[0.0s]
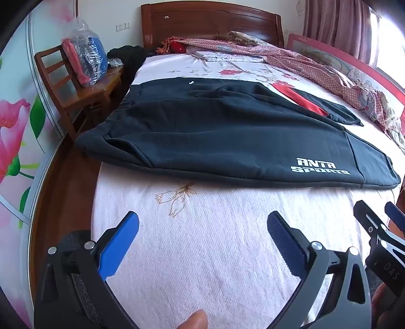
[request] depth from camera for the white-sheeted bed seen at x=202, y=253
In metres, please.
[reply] 0.147
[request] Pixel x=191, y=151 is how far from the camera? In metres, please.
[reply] 0.229
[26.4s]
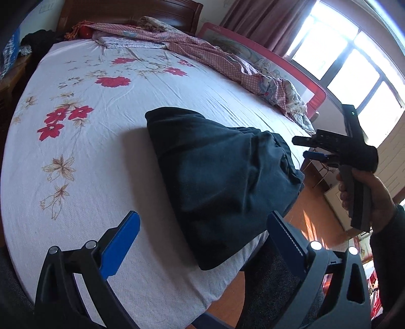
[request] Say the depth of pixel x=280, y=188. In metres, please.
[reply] 0.293
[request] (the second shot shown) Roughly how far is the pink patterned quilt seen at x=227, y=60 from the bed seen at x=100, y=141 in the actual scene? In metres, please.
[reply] 1.014
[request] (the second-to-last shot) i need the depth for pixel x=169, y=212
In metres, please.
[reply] 0.178
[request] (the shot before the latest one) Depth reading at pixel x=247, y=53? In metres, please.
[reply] 0.932
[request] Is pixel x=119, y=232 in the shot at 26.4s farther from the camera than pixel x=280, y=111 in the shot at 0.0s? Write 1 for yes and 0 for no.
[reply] 0
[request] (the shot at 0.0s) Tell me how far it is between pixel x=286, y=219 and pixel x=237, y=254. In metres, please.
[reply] 0.079
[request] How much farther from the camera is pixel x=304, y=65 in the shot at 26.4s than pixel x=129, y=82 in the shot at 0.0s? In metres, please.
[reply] 0.398
